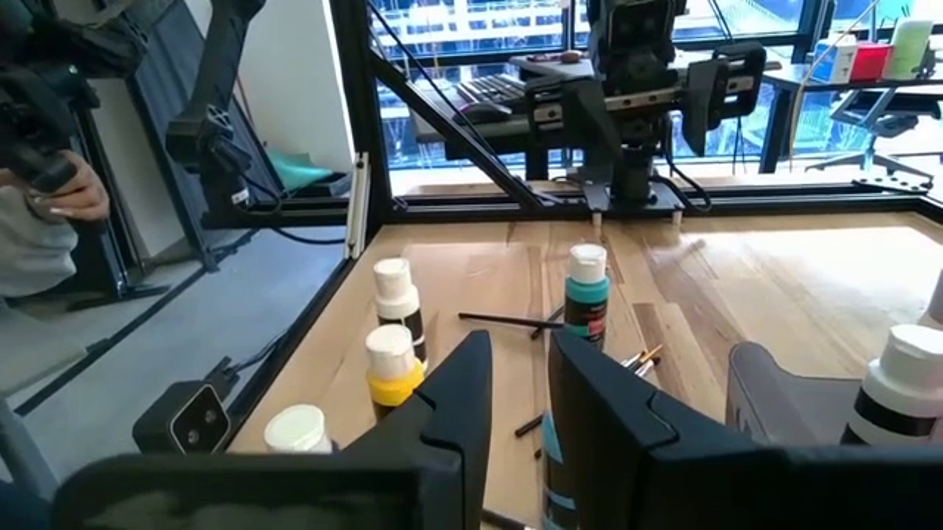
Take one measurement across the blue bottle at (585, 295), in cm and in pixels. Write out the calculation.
Physical span: about 3.1 cm
Edges: (566, 294), (607, 298)
Apparent span = sqrt((607 - 566)^2 + (298 - 294)^2) = 41 px
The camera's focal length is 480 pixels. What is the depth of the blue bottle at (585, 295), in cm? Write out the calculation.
Distance = focal length * physical span / apparent span = 480 * 3.1 / 41 = 36.3 cm
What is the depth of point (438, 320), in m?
0.472
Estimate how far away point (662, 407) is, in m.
0.068
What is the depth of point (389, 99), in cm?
65.2
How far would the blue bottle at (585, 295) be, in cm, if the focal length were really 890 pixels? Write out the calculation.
Distance = focal length * physical span / apparent span = 890 * 3.1 / 41 = 67.3 cm
